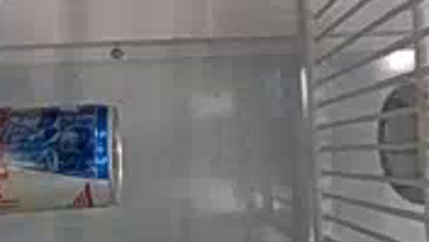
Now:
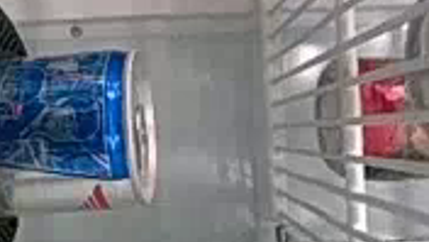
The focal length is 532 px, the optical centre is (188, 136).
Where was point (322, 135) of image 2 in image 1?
[387, 160]
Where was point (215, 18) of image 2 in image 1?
[258, 41]
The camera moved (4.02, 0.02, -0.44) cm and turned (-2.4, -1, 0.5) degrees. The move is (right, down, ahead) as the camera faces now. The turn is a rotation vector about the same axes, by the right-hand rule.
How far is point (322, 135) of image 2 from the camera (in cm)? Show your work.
In image 1: (387, 160)
Lens distortion: small
Without the rotation = (387, 160) rotated by (2.4, 1, -0.5) degrees = (398, 136)
Parallax in x = 398 - 322 = 76 px
Pixels from centre = 398 - 188 = 210 px
Depth = (focal length * move right - pixels from centre * move ahead) / parallax = (532 * 4.02 - 210 * (-0.44)) / 76 = (2138.64 - (-92.4)) / 76 = 2231.04 / 76 = 29.4 cm
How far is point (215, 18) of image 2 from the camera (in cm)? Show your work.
In image 1: (258, 41)
Lens distortion: small
Without the rotation = (258, 41) rotated by (2.4, 1, -0.5) degrees = (267, 17)
Parallax in x = 267 - 215 = 52 px
Pixels from centre = 267 - 188 = 79 px
Depth = (focal length * move right - pixels from centre * move ahead) / parallax = (532 * 4.02 - 79 * (-0.44)) / 52 = (2138.64 - (-34.76)) / 52 = 2173.4 / 52 = 41.8 cm
